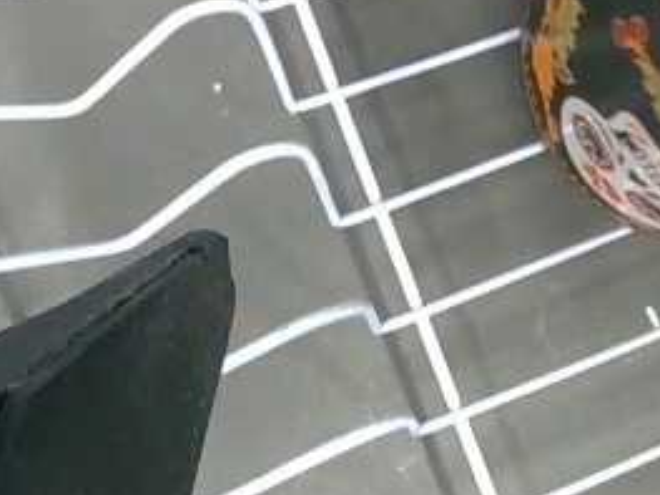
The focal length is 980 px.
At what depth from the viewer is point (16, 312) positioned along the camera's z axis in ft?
0.912

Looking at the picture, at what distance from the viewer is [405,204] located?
279mm

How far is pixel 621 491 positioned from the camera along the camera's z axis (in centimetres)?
29.5

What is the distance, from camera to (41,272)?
0.908 ft

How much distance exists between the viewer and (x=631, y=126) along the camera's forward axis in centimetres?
19.0

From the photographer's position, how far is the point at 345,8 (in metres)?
0.270

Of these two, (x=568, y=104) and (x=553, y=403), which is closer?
(x=568, y=104)

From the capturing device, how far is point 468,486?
0.292 metres

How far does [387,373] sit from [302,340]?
2.6 centimetres

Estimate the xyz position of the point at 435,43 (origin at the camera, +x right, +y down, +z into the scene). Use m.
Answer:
(0.030, -0.058, 0.273)

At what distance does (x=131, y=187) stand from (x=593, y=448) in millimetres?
153

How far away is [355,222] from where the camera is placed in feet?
0.916

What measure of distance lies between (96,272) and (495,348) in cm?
11.3

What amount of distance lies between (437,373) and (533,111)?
0.080m

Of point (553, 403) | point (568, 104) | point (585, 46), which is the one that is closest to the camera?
point (585, 46)

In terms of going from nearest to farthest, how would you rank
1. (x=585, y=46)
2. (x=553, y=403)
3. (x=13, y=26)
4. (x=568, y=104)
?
(x=585, y=46) → (x=568, y=104) → (x=13, y=26) → (x=553, y=403)

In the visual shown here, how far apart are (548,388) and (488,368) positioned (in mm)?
19

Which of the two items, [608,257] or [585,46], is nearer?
[585,46]

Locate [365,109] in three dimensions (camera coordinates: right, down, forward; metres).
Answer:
(0.010, -0.039, 0.275)

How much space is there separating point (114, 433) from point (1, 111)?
178 millimetres

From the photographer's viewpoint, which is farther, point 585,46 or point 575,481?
point 575,481

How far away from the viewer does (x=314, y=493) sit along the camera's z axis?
0.951 ft

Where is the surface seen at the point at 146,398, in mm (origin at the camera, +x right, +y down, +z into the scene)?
(-21, 17, 122)
